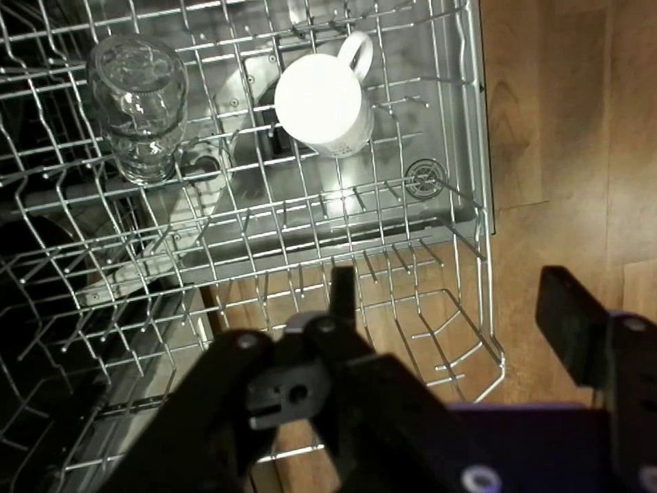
Prompt: Does the gap between the lens and the spot at (98, 105) exceed 6.7 inches?
Response: Yes.

Prompt: Does the gap between the lens and the spot at (525, 459) exceed 5 inches?
Response: No.

Prompt: Does the gap between the lens and the upturned white mug at pixel (319, 103) exceed 42 inches?
Response: No.

Prompt: Does the gap between the lens and the spot at (74, 109) exceed 39 inches?
Response: No.

Prompt: Does the gap between the lens and the spot at (503, 101) exceed 100 inches?
Response: No.

